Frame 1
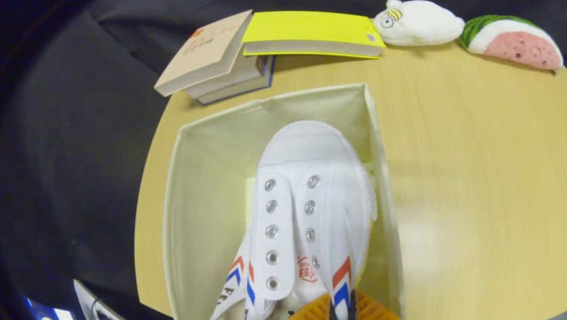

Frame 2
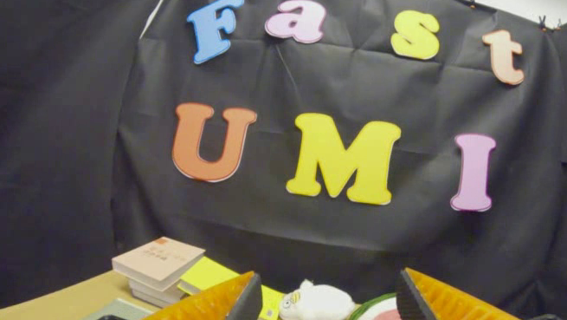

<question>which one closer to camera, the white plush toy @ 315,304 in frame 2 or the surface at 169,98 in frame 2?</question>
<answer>The white plush toy @ 315,304 in frame 2 is closer.</answer>
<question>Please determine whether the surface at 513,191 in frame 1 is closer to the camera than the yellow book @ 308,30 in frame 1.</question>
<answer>Yes.</answer>
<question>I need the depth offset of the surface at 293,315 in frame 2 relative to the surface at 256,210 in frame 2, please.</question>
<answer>Close to -34.0 cm.</answer>
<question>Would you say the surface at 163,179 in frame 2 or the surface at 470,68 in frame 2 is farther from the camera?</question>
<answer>Farther: the surface at 163,179 in frame 2</answer>
